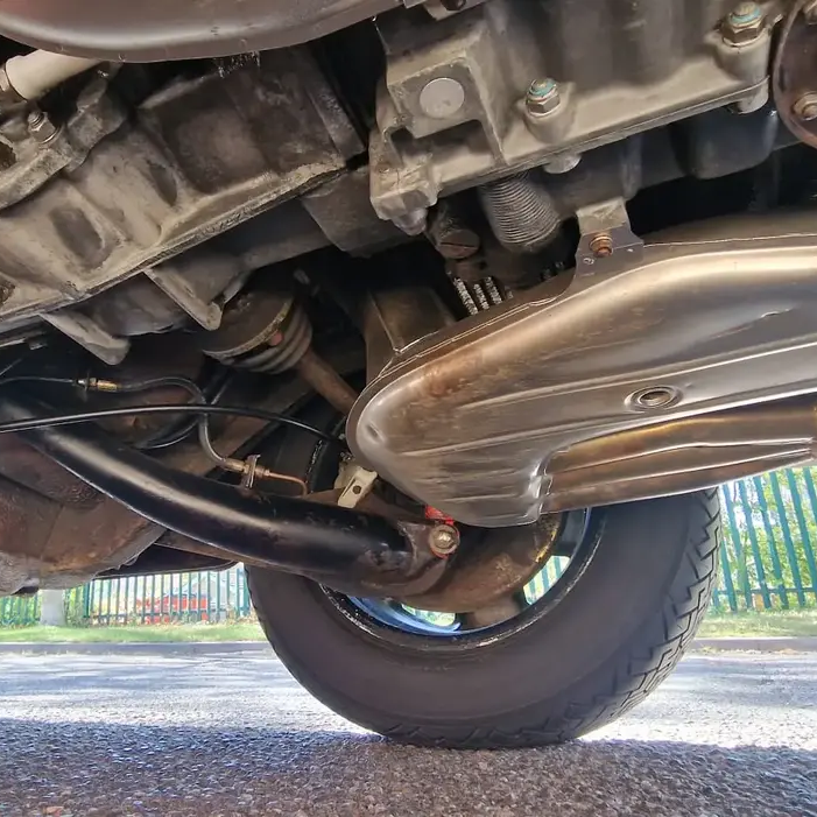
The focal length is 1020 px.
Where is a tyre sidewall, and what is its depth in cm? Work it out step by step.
Location: (522, 656)
Opposite edges: (302, 681), (711, 569)
Span in pixels = √((711 − 302)² + (681 − 569)²) = 424 px
Real span ≈ 54.0 cm
Depth = focal length × real span ÷ span in pixels = 1020 × 54.0 ÷ 424 = 129.9 cm
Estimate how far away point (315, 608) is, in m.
1.431
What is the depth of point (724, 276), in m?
0.721
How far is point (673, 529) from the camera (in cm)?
129.6
